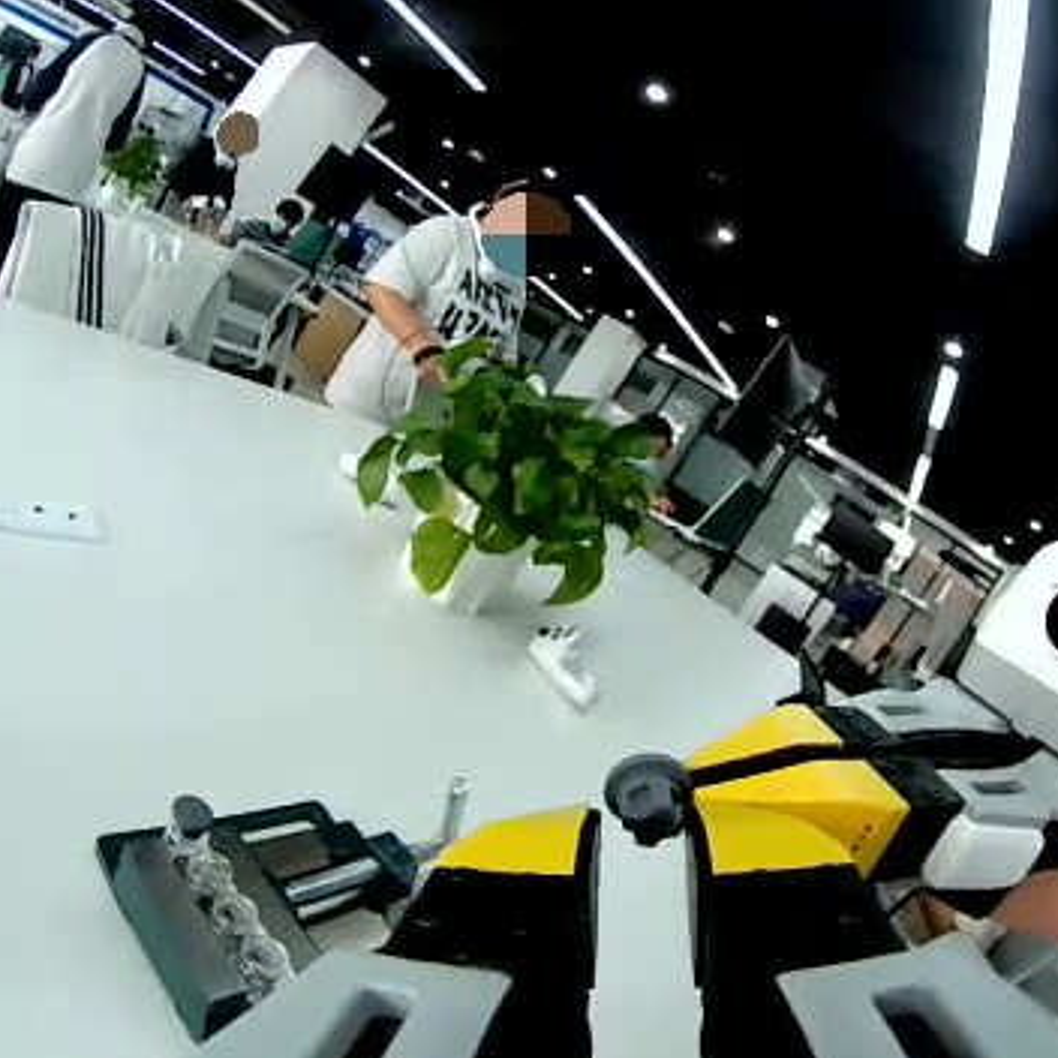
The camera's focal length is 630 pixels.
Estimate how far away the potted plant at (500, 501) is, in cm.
73.0
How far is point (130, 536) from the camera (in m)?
0.41
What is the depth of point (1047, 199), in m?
2.02
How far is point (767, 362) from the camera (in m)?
1.84
